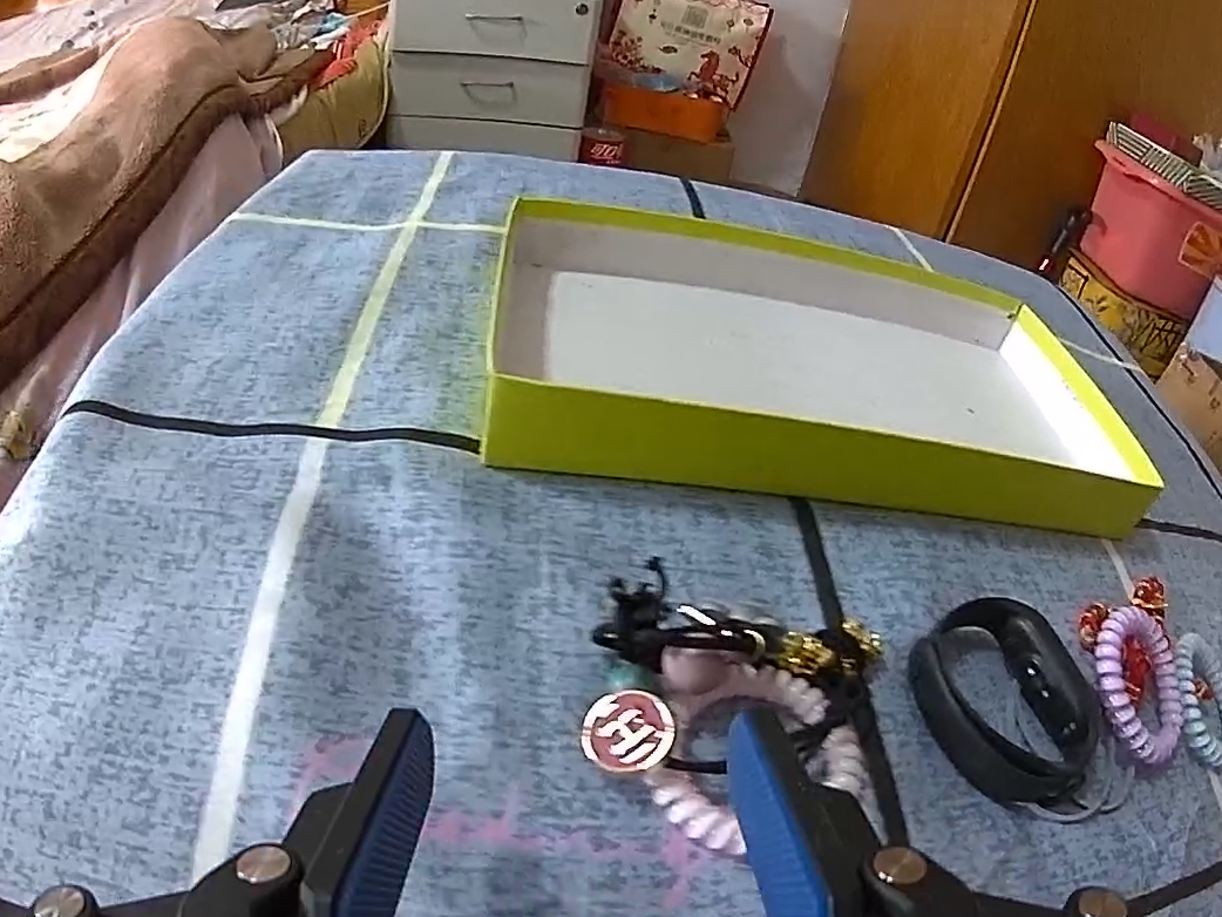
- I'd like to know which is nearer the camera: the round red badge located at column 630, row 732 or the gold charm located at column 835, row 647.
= round red badge
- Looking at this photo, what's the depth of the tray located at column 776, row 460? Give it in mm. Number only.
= 218
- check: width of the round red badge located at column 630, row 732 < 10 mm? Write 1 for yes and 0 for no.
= 0
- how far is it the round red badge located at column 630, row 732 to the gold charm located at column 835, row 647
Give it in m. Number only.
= 0.064
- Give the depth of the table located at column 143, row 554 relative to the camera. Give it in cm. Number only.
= 17.5
